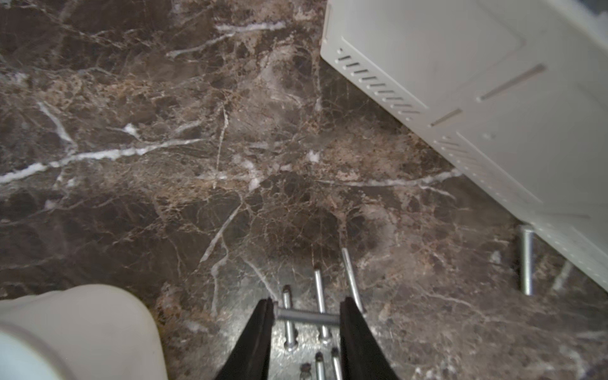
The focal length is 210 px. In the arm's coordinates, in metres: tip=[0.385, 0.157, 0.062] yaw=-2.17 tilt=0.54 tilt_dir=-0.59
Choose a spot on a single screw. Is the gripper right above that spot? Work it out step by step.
Single screw: at (307, 317)
Going straight down, the gripper lands at: (303, 277)
Error right in the picture ≈ 0.003 m
Error up in the picture ≈ -0.024 m
Picture right, in the arm's axes = (cos(yaw), sin(yaw)) = (cos(-2.17), sin(-2.17)) = (-0.564, -0.826)
Picture up, in the arm's axes = (-sin(yaw), cos(yaw)) = (0.826, -0.564)
Move = error right · picture right + error up · picture up = 0.003 · (-0.564, -0.826) + (-0.024) · (0.826, -0.564) = (-0.022, 0.011) m
Target = tip + move = (0.385, 0.157) + (-0.022, 0.011) = (0.363, 0.168) m
Distance to move = √((-0.022)² + 0.011²) = 0.025 m
Lined up (within 0.02 m)? 0.025 ≥ 0.02, so no
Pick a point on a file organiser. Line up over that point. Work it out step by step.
File organiser: at (477, 82)
Going straight down, the gripper lands at: (303, 277)
Error right in the picture ≈ 0.071 m
Error up in the picture ≈ 0.092 m
Picture right, in the arm's axes = (cos(yaw), sin(yaw)) = (cos(-2.17), sin(-2.17)) = (-0.564, -0.826)
Picture up, in the arm's axes = (-sin(yaw), cos(yaw)) = (0.826, -0.564)
Move = error right · picture right + error up · picture up = 0.071 · (-0.564, -0.826) + 0.092 · (0.826, -0.564) = (0.036, -0.111) m
Target = tip + move = (0.385, 0.157) + (0.036, -0.111) = (0.421, 0.046) m
Distance to move = √(0.036² + (-0.111)²) = 0.117 m
Already lined up (within 0.02 m)? 0.117 ≥ 0.02, so no
